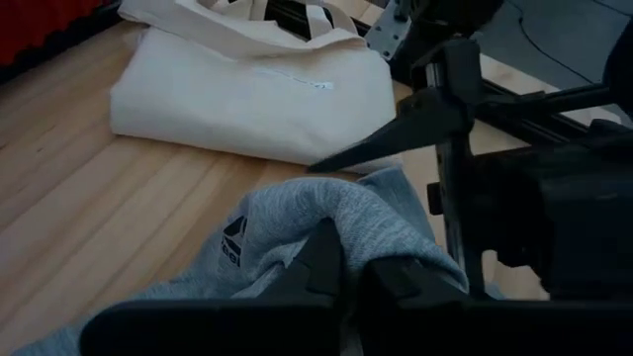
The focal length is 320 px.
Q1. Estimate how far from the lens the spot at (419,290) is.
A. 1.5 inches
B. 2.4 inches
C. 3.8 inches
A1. B

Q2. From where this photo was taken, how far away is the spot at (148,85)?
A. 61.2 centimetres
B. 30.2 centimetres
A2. B

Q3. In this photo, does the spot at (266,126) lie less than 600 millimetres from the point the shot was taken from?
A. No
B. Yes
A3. B

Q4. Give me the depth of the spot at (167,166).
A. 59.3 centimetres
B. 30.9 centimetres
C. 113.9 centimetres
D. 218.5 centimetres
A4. B

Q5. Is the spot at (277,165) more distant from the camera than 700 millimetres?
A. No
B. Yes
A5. A

